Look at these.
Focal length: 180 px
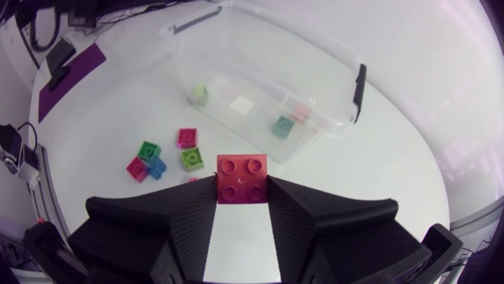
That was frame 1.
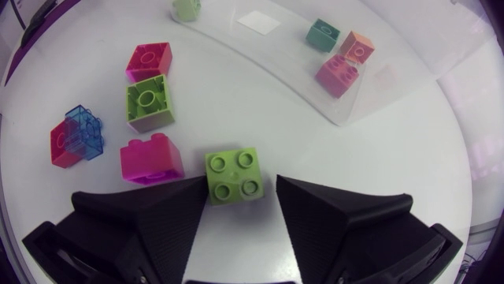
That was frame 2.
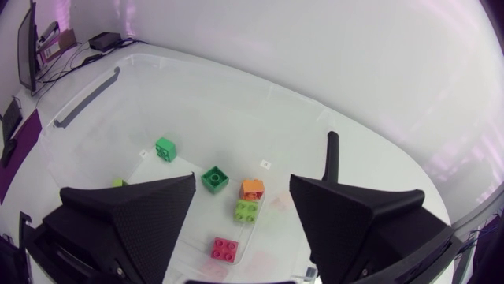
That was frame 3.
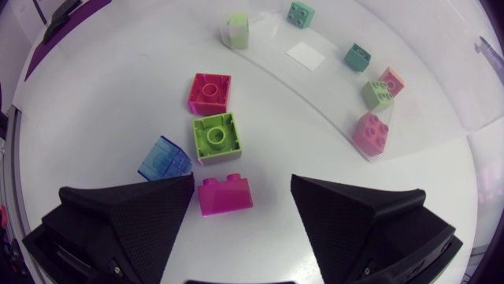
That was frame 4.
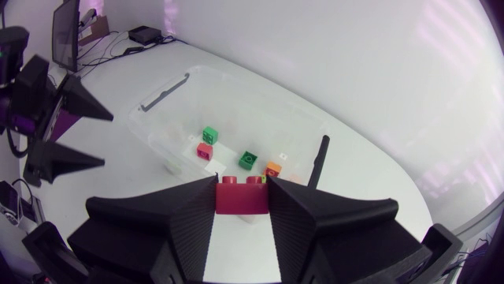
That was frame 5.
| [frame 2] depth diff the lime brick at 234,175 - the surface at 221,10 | -8.6 cm |
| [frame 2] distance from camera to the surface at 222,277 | 9.2 cm |
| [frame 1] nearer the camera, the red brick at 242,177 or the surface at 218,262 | the red brick at 242,177 |
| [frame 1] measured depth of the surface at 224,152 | 31.7 cm |
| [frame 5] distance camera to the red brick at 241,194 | 9.8 cm |
